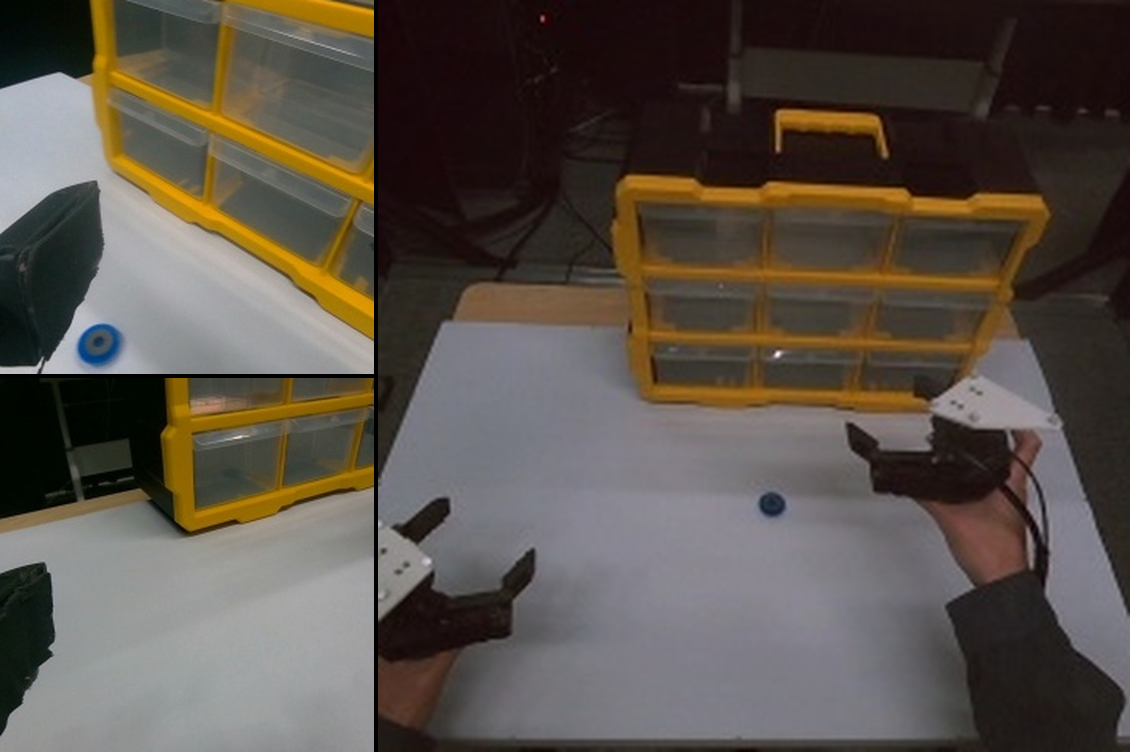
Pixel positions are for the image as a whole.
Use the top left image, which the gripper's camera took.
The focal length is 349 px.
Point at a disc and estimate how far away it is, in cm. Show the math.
Position in the image: (98, 344)
Opposite edges: (77, 345), (120, 345)
Apparent size = 120 − 77 = 43 px
True size ≈ 3.0 cm
Distance = focal length × true size ÷ apparent size = 349 × 3.0 ÷ 43 = 24.3 cm
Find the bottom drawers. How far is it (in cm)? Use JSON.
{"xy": [277, 201], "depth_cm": 27.8}
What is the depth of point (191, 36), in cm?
25.4
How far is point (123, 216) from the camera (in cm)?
34.6
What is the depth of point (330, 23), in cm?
18.9
